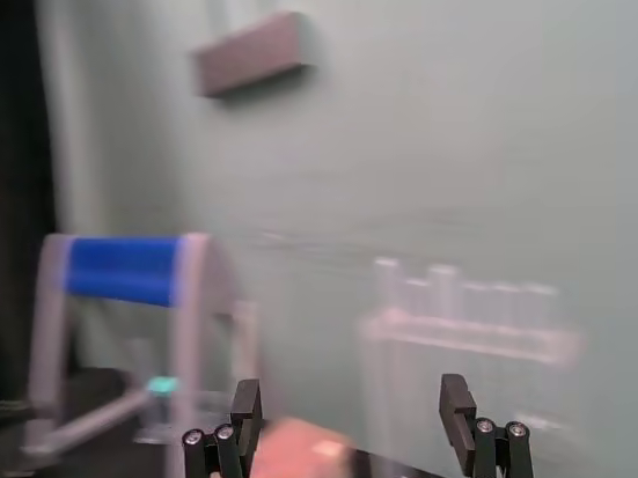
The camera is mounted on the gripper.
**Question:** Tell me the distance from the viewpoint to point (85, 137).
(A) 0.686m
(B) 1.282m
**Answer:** (B)

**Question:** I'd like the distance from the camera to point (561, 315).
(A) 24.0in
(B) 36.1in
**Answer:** (A)

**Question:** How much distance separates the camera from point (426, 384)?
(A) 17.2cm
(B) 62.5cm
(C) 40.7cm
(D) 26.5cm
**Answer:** (C)

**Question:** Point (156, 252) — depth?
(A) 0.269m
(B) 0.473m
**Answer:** (B)

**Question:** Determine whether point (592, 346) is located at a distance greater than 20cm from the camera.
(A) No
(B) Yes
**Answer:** (B)

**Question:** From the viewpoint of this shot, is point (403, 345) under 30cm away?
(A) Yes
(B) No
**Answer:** (B)

